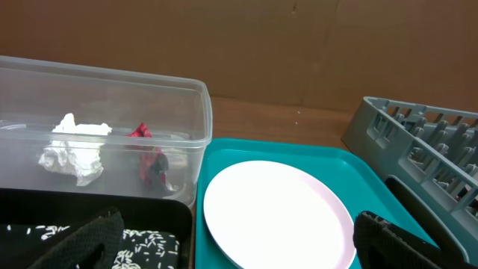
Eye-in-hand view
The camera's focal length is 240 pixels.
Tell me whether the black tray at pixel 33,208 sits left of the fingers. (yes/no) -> yes
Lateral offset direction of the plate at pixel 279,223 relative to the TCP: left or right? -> right
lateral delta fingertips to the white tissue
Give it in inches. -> 6.6 in to the left
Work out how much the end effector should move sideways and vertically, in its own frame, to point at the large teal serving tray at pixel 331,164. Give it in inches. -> 6.6 in to the right, 6.7 in down
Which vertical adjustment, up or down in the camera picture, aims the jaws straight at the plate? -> down
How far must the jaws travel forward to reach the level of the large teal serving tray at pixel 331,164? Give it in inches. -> ~12.0 in
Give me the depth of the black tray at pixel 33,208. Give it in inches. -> ~9.3 in
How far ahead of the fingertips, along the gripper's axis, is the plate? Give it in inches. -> ~5.9 in
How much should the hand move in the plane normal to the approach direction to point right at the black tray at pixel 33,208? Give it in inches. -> 8.0 in to the left, 3.8 in down
